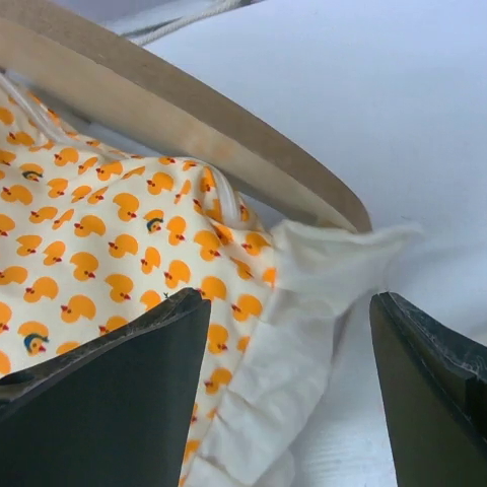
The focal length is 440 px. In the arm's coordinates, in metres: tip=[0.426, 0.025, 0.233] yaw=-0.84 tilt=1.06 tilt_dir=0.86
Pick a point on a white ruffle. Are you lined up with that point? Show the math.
White ruffle: at (333, 261)
Where the gripper would land, going straight down: (324, 304)
Error right in the picture ~ 0.005 m
Error up in the picture ~ 0.022 m
Picture right, in the arm's axes = (cos(yaw), sin(yaw)) = (cos(-0.84), sin(-0.84)) = (0.667, -0.745)
Picture up, in the arm's axes = (-sin(yaw), cos(yaw)) = (0.745, 0.667)
Move = error right * picture right + error up * picture up = 0.005 * (0.667, -0.745) + 0.022 * (0.745, 0.667) = (0.020, 0.011) m
Target = tip + move = (0.426, 0.025) + (0.020, 0.011) = (0.446, 0.036) m
Length of the move = sqrt(0.020**2 + 0.011**2) = 0.023 m
Lined up (within 0.02 m)? 0.023 >= 0.02, so no
